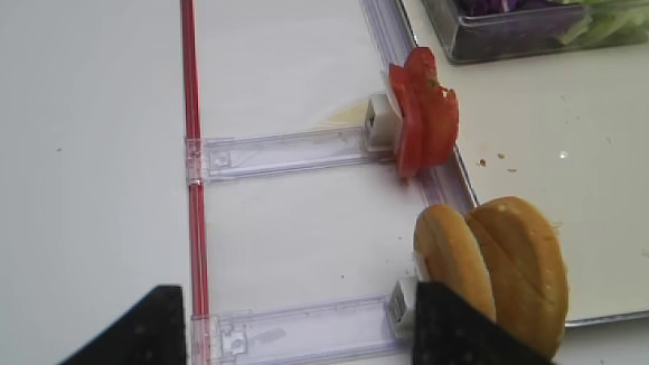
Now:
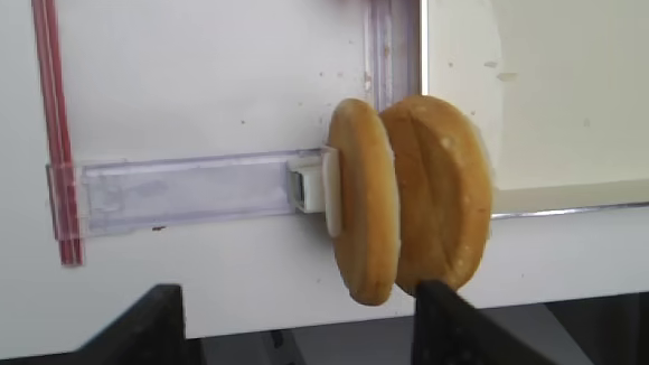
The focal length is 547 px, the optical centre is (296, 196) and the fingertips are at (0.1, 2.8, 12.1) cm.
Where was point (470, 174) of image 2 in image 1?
[528, 216]
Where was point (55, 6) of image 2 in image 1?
[205, 212]
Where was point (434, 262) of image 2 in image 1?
[528, 304]
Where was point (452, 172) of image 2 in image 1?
[514, 222]
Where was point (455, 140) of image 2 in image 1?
[509, 203]
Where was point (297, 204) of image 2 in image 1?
[397, 326]
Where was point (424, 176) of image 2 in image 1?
[498, 247]
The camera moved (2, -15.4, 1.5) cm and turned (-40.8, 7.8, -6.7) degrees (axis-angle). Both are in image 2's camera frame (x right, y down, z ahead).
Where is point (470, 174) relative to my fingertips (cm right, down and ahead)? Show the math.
In image 1: (528, 216)
Lens distortion: small
Without the rotation = (528, 216) rotated by (40.8, -7.8, 6.7) degrees = (509, -197)
Parallax in y = -197 − 174 = -371 px
Pixels from centre = -197 − 196 = -393 px
Depth = (focal length × move down − pixels from centre × move ahead) / parallax = (547 × (-15.4) − (-393) × 1.5) / (-371) = (-8423.8 − (-589.5)) / (-371) = -7834.3 / (-371) = 21.1 cm
Right of the camera = (x − centre x) × depth / focal length = (470 − 296) × 21.1 / 547 = 6.7 cm
Down from the camera = (y − centre y) × depth / focal length = (174 − 196) × 21.1 / 547 = -0.8 cm
From the fingertips = (right, down, depth) − fingertips = (6.7, -0.8, 21.1) − (0.1, 2.8, 12.1) = (6.6, -3.6, 9.0) cm
If I closed now, would that point be between the fingertips? no
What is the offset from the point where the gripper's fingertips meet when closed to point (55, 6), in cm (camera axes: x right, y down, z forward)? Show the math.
In image 1: (205, 212)
Lens distortion: small
Without the rotation = (205, 212) rotated by (40.8, -7.8, 6.7) degrees = (109, -281)
Parallax in y = -281 − 6 = -287 px
Pixels from centre = -281 − 196 = -477 px
Depth = (focal length × move down − pixels from centre × move ahead) / parallax = (547 × (-15.4) − (-477) × 1.5) / (-287) = (-8423.8 − (-715.5)) / (-287) = -7708.3 / (-287) = 26.9 cm
Right of the camera ≈ -11.7 cm
Down from the camera ≈ -9.2 cm
From the fingertips = (right, down, depth) − fingertips = (-11.7, -9.2, 26.9) − (0.1, 2.8, 12.1) = (-11.8, -12.0, 14.8) cm
If I closed now, would that point be between the fingertips? no
